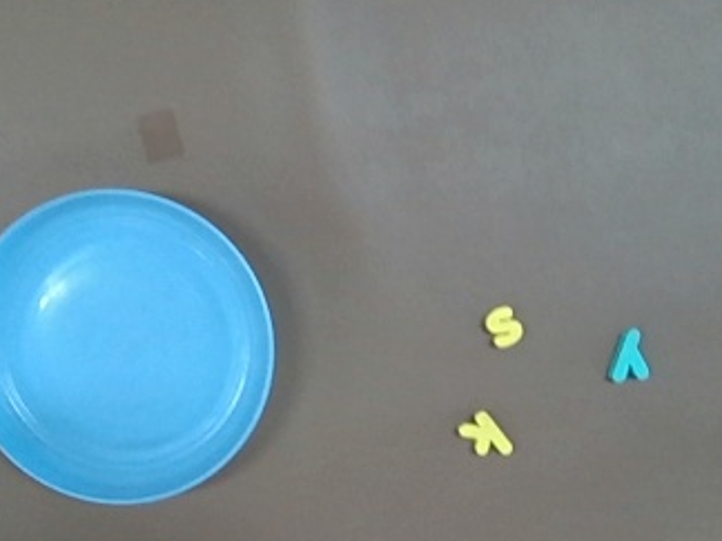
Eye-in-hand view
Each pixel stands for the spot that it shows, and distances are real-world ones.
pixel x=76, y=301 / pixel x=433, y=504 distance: 26.9 centimeters
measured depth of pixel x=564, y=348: 57.0 centimeters
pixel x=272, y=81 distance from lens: 55.2 centimeters
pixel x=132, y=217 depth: 53.8 centimeters
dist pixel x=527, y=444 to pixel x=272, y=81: 28.5 centimeters
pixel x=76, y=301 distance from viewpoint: 54.2 centimeters
